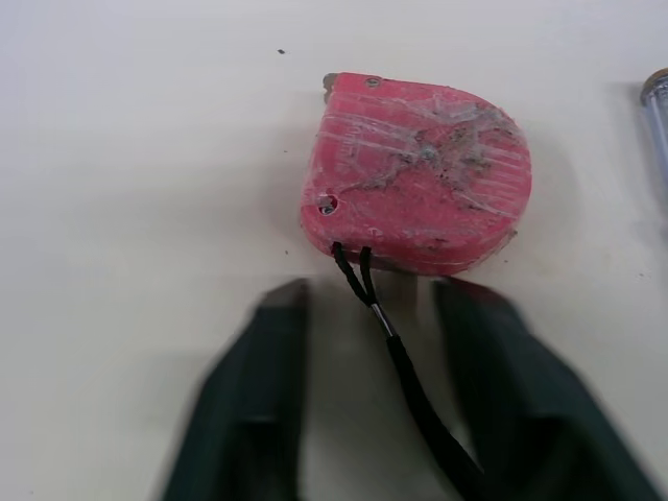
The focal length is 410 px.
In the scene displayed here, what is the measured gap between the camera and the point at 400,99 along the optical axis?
109 millimetres

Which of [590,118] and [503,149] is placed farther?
[590,118]

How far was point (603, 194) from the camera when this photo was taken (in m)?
0.118

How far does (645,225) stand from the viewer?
0.112 metres

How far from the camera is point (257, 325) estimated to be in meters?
0.077

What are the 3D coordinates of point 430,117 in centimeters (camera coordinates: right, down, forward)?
(2.5, -3.5, 10.9)

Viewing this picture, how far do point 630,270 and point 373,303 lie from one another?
6.8 centimetres

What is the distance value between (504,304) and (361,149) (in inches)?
1.90

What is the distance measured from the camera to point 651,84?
13.8cm

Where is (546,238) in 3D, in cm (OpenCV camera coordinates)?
(5.6, -0.3, 11.0)

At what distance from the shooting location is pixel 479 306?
0.256 feet

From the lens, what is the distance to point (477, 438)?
72 mm

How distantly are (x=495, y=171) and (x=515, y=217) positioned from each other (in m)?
0.013

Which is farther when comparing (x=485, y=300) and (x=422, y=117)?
(x=422, y=117)

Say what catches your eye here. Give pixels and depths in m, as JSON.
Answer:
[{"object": "pink tape measure", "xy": [418, 172], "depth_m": 0.101}, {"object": "black strap", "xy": [409, 370], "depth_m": 0.093}]

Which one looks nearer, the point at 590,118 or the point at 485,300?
the point at 485,300

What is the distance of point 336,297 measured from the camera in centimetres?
10.5

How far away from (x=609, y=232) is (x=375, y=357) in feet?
0.241
